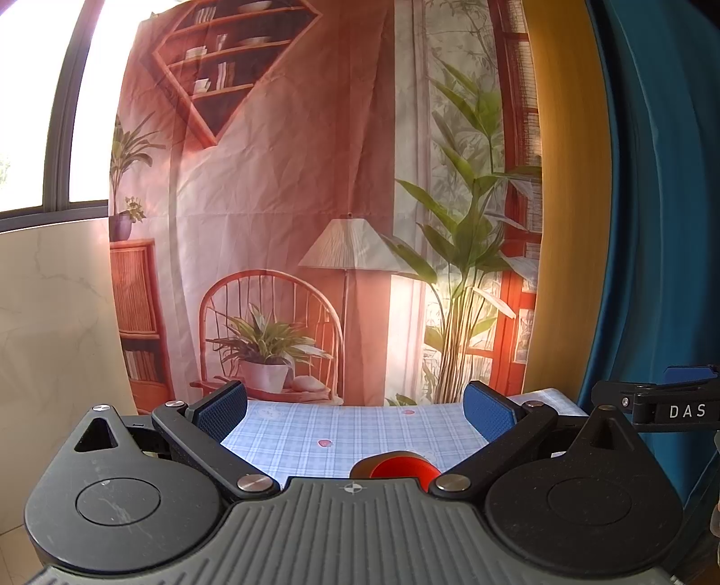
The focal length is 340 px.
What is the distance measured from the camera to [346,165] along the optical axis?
0.694m

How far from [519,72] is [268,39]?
611 mm

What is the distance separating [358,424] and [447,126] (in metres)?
0.668

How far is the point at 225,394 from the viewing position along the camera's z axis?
0.119 metres

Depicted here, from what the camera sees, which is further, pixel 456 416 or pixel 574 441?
pixel 456 416

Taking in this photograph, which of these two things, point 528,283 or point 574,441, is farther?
point 528,283

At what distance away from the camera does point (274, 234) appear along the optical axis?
74.3 centimetres

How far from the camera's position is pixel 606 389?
13.9 cm

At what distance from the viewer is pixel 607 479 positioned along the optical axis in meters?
0.049

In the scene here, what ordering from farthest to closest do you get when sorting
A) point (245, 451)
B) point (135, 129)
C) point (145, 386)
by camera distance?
point (145, 386), point (135, 129), point (245, 451)

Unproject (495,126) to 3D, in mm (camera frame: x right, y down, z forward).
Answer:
(327, -395, 644)

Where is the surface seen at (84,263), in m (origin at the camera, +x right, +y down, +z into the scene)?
(-0.833, -0.116, 0.813)

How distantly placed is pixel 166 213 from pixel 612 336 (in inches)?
47.37

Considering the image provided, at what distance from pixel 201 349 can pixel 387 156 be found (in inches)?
26.29

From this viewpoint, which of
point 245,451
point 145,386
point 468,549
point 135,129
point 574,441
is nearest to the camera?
point 468,549

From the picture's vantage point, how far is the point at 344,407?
0.739m

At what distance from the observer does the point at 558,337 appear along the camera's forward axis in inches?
30.67

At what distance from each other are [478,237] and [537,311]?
24.5 cm

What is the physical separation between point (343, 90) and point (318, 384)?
705 millimetres

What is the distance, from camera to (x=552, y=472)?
0.056 m

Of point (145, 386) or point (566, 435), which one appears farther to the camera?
point (145, 386)

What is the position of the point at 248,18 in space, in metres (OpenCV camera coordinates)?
(-0.263, -0.721, 0.605)

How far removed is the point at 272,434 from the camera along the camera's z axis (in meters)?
0.619
